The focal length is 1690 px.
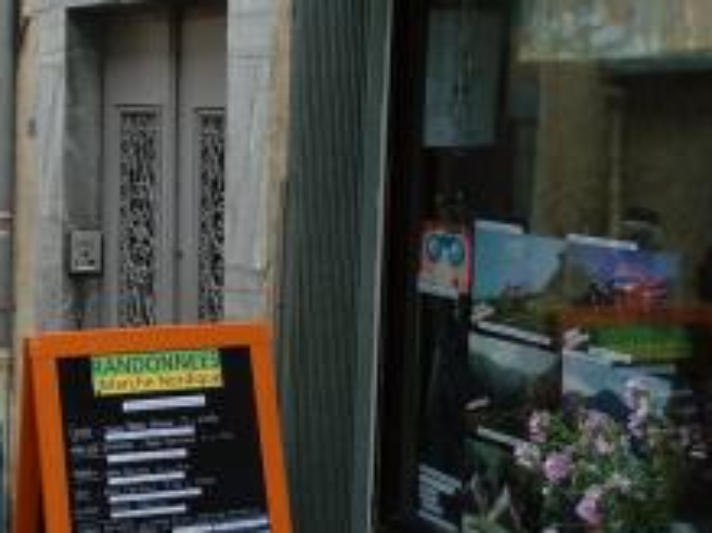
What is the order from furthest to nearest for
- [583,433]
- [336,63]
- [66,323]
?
[66,323]
[336,63]
[583,433]

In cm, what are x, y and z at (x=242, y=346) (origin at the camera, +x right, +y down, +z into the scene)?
(-33, 23, 496)

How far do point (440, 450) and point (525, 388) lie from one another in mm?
535

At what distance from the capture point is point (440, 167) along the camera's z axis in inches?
230

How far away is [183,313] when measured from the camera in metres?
7.43

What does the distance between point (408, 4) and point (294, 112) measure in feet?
1.84

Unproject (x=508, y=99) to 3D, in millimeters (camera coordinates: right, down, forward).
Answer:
(499, -550, 5624)

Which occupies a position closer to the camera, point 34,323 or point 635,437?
point 635,437

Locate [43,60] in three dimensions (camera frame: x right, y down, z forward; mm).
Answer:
(-1482, -982, 7958)

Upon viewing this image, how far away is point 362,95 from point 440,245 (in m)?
0.58

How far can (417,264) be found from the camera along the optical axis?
5929 mm

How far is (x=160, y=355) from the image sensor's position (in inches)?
191

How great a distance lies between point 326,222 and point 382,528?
1.12m

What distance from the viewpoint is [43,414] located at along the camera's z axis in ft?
15.2

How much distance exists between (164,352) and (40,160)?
3422 millimetres

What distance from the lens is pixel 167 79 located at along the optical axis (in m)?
7.35

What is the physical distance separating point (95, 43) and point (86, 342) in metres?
3.36

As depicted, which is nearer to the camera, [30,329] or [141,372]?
[141,372]

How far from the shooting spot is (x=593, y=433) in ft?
15.3

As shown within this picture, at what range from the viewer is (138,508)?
15.6 ft

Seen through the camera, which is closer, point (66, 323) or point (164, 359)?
point (164, 359)

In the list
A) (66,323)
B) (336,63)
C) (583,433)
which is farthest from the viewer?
(66,323)

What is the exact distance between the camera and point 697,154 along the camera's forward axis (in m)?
4.93
